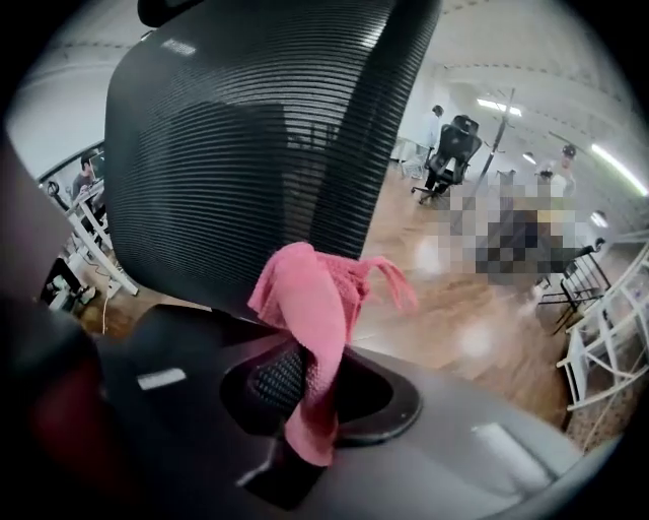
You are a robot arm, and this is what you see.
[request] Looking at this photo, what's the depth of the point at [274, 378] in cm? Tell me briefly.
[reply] About 6.1 centimetres from the camera.
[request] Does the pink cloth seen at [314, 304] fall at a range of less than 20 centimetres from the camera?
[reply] yes
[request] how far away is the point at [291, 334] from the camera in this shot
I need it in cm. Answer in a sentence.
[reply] That's 8.8 centimetres.
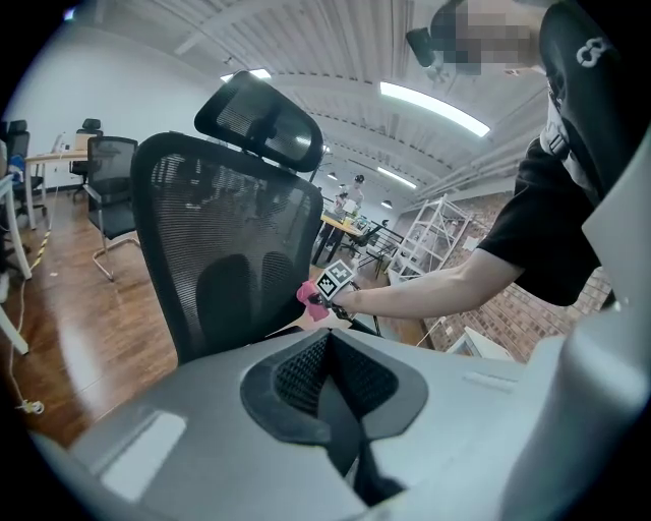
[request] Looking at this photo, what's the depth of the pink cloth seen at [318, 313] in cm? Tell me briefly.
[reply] About 50.3 centimetres from the camera.
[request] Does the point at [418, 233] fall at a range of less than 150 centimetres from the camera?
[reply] no
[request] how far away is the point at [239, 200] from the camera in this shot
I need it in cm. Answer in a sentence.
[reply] That's 31.7 centimetres.
